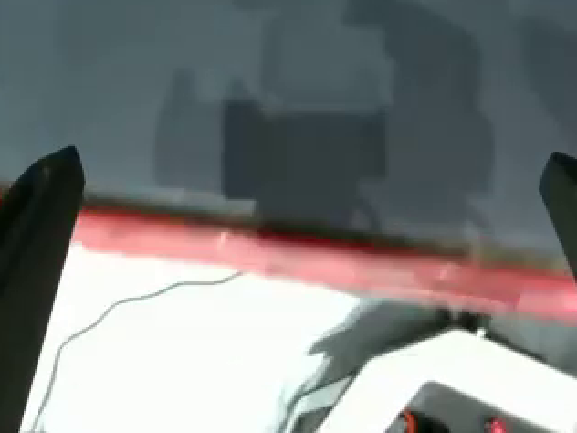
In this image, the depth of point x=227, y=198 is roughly 234 mm.
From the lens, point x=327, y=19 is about 233 mm away.
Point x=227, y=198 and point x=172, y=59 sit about 59 mm from each other.
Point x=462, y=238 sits 235 mm from the camera.
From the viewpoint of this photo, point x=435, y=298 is 236 mm away.
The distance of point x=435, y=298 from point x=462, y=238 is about 26 mm.
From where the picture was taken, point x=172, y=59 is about 233 mm away.
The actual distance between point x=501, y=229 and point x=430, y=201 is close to 29 mm.
